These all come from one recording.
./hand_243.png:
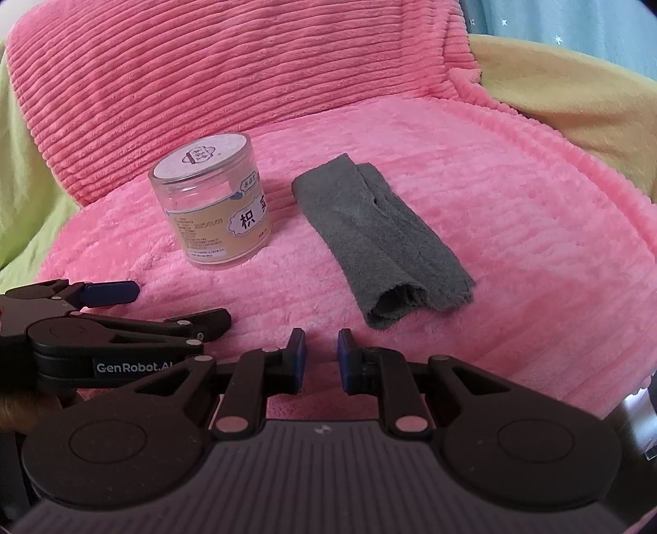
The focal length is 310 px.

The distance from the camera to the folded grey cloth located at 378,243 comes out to 21.1 centimeters.
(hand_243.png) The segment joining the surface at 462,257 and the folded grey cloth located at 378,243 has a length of 5.9 centimeters.
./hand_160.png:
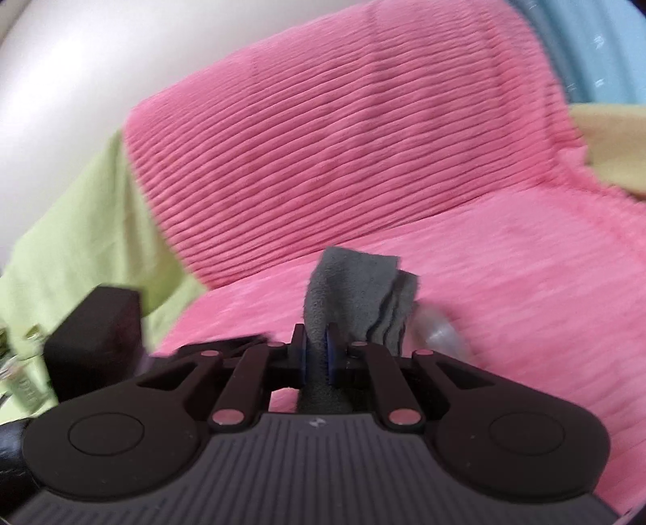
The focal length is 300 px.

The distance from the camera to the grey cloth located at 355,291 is 16.7 centimeters.
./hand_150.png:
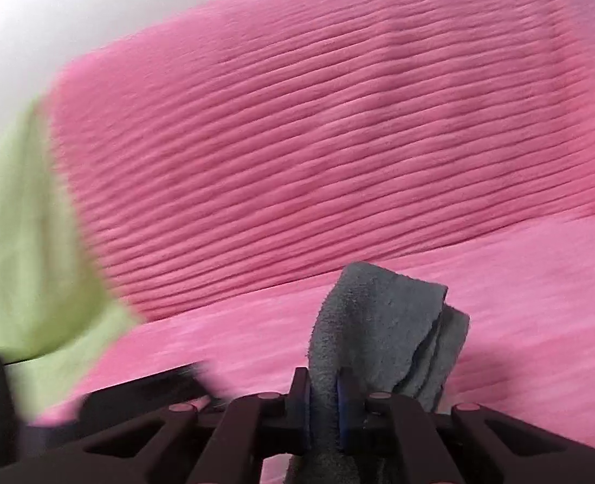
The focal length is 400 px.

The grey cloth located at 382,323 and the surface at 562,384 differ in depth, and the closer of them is the grey cloth located at 382,323.
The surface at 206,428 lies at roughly 8.2 centimeters from the camera.
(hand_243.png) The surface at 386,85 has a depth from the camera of 49.5 centimeters.
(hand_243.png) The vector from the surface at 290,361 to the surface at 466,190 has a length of 23.4 centimeters.
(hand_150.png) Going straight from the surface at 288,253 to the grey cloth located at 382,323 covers 38.0 centimeters.
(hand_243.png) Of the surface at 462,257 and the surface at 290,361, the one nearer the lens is the surface at 290,361.
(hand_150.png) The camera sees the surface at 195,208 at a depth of 53.8 centimeters.
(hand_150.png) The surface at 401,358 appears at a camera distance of 15.1 centimeters.
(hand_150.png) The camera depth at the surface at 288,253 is 53.6 centimeters.
